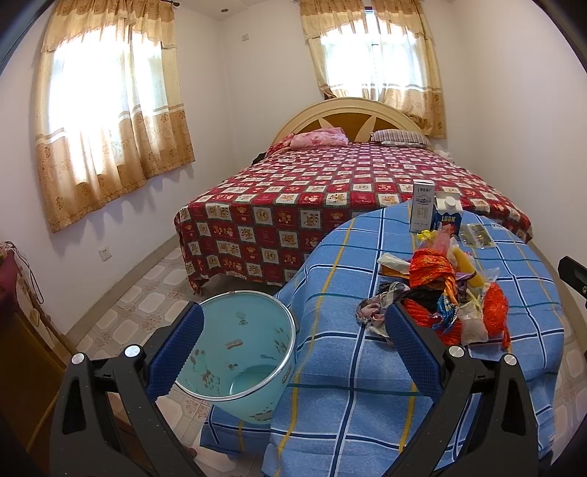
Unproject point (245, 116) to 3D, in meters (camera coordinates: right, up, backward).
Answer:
(-0.649, 1.671, -2.654)

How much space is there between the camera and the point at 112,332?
1.027 m

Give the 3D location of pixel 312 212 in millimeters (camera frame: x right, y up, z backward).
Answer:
(69, 109, -853)

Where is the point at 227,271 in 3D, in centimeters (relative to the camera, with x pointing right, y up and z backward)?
(-35.6, -16.1, -117.8)

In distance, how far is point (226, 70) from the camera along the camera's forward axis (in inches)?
93.36

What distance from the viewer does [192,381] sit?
314 millimetres

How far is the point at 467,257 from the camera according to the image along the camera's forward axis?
311mm

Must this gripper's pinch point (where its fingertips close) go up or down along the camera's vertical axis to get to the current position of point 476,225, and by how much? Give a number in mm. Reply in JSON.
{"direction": "up", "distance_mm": 79}

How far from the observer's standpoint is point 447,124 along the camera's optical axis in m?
1.989

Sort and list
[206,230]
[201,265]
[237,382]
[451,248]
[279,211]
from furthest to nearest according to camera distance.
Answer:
[201,265], [206,230], [279,211], [237,382], [451,248]

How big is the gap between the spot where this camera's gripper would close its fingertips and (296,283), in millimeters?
418

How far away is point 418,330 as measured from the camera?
7.7 centimetres

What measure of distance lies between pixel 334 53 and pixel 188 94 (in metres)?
1.758

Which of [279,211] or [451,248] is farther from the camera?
[279,211]

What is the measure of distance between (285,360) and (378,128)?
268.0 cm

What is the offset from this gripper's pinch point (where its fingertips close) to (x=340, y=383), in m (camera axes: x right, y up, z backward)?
(0.061, -0.152, -0.120)

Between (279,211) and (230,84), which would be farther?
(230,84)

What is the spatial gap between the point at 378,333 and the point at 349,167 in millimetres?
1141

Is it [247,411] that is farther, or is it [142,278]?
[142,278]

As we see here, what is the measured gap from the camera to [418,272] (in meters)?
0.301

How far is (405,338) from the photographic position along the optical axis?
83mm

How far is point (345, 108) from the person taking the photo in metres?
2.279

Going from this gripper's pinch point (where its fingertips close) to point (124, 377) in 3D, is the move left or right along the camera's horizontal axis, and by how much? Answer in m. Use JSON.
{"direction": "left", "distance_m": 0.054}

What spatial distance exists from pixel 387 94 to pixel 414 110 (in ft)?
1.203

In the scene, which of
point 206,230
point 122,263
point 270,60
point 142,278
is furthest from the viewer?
point 270,60

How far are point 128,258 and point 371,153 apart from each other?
2.154 metres

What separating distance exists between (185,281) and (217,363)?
1205mm
